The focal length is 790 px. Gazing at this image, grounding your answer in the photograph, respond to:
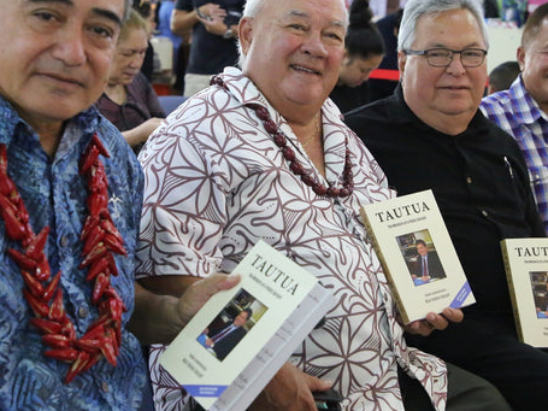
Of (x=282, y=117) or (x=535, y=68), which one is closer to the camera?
(x=282, y=117)

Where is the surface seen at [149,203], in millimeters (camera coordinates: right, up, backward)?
(-280, 5, -1786)

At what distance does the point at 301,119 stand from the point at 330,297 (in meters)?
0.81

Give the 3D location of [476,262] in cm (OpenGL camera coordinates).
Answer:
(63, -18, -245)

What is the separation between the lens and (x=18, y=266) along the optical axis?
4.07 feet

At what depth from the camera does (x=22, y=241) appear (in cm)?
124

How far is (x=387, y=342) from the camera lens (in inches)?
77.4

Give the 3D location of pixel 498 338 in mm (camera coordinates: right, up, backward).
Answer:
(650, -384, -2293)

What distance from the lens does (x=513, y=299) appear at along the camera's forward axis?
2.31 m

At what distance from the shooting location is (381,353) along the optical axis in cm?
194

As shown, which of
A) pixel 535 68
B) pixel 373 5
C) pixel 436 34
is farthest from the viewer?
pixel 373 5

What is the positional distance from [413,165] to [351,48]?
2480mm

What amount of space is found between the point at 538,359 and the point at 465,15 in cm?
114

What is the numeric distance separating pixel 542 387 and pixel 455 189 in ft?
2.23

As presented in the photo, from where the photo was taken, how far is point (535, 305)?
7.68 ft

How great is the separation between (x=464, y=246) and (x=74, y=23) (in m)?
1.54

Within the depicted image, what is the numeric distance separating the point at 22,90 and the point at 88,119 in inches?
7.2

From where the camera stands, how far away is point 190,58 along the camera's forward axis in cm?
592

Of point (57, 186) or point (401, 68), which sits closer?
point (57, 186)

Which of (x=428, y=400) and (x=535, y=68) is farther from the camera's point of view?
(x=535, y=68)

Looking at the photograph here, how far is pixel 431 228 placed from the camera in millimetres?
2094

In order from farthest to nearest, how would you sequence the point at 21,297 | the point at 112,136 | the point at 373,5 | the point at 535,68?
the point at 373,5
the point at 535,68
the point at 112,136
the point at 21,297

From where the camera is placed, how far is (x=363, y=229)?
2.05m
